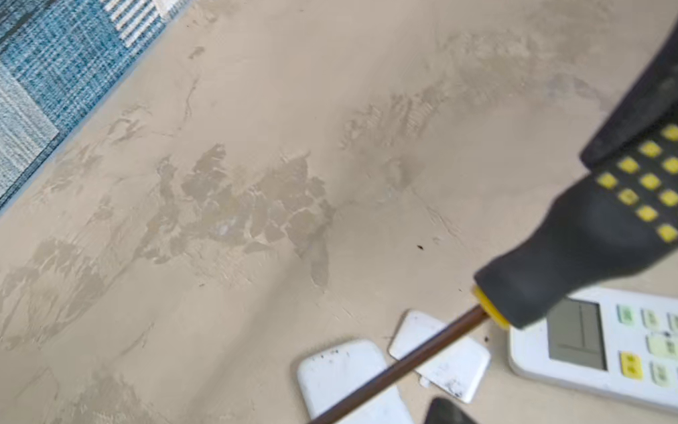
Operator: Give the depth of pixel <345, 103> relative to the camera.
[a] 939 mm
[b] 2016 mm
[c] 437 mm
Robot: c
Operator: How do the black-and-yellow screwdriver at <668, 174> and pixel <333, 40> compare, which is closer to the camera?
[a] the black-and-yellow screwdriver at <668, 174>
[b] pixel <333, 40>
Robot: a
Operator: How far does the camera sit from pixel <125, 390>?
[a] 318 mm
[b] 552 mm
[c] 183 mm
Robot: a
